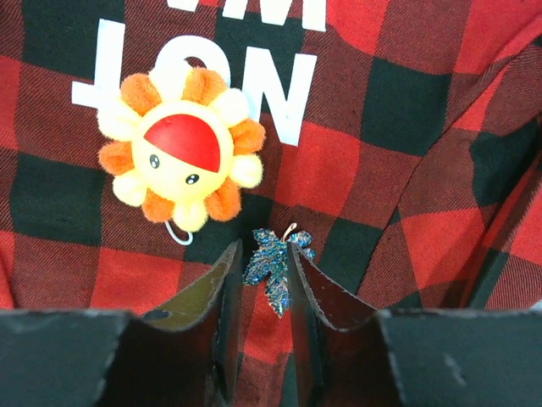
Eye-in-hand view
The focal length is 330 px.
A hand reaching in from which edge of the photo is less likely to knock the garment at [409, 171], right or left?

Left.

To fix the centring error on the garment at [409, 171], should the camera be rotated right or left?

Right.

